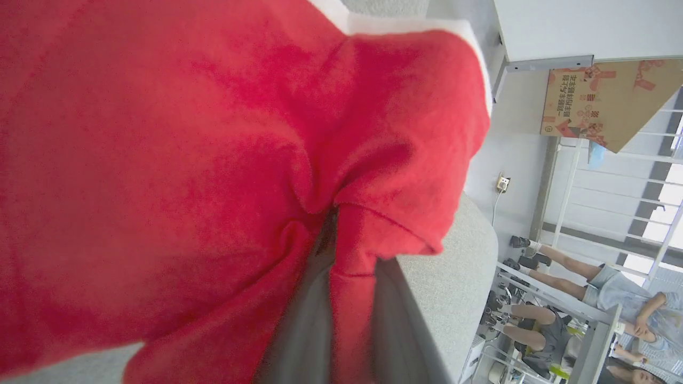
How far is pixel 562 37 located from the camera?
0.885m

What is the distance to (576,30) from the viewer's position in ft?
2.756

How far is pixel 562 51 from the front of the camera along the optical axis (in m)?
0.937

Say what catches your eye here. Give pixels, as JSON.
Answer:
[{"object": "garment", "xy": [159, 159]}]

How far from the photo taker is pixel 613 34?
801 millimetres
